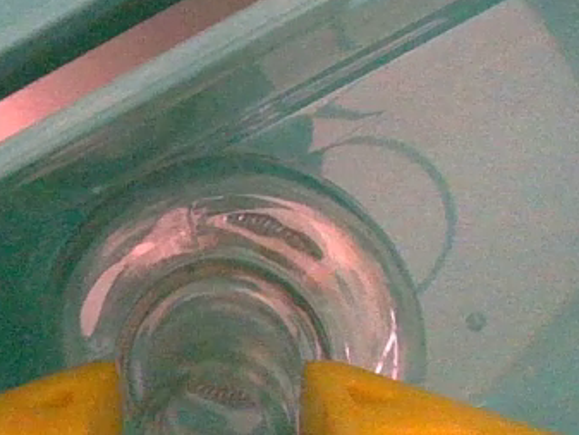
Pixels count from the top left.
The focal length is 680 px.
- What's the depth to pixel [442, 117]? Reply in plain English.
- That's 0.181 meters.
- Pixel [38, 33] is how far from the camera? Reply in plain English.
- I'd estimate 0.062 meters.
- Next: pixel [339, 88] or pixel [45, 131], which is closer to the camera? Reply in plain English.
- pixel [45, 131]
